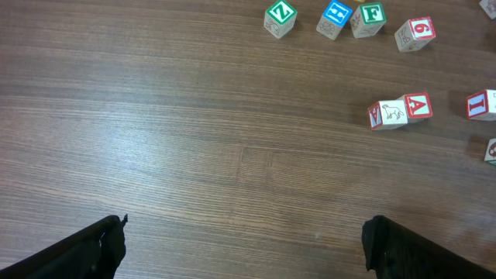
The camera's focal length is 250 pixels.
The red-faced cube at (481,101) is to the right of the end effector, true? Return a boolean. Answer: True
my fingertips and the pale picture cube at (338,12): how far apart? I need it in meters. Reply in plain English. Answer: approx 0.322 metres
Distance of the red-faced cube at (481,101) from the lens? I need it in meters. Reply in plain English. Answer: Close to 0.304 metres.
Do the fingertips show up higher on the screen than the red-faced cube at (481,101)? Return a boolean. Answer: False.
